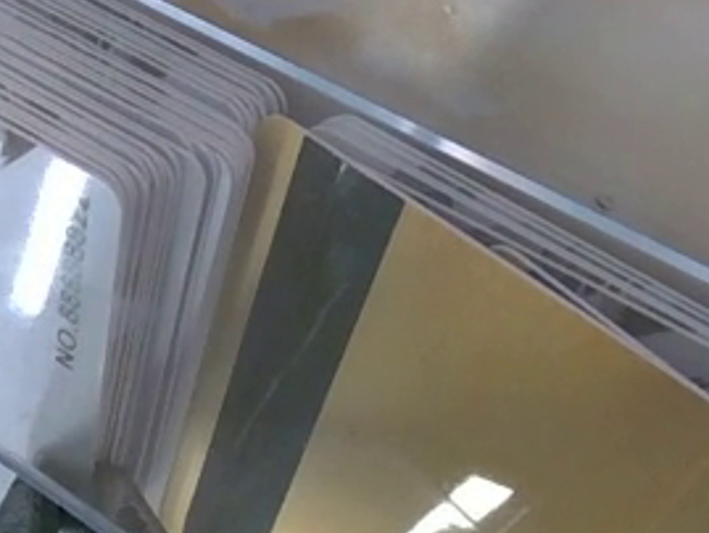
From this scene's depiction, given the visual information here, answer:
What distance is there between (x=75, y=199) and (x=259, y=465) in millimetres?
43

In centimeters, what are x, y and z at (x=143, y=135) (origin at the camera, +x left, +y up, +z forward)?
(2.1, 1.3, 11.2)

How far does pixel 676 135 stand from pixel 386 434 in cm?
4.1

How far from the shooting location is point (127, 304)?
4.58 inches

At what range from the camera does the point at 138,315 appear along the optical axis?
11.9 centimetres

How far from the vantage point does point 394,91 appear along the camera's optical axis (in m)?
0.125

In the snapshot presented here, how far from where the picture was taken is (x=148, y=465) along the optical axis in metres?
0.137

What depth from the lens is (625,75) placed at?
0.371 ft

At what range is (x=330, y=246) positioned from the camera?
0.122 metres

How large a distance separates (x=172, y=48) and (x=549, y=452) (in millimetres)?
58

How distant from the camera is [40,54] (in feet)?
0.389

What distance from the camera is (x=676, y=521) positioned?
11.2 centimetres

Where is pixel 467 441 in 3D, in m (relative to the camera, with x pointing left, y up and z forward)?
(-0.011, -0.018, 0.120)

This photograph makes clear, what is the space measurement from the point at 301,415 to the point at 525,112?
40 millimetres

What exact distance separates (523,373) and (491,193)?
0.019 m

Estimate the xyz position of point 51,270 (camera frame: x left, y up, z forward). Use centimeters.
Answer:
(3.1, 0.0, 11.5)

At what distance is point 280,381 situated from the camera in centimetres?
12.9
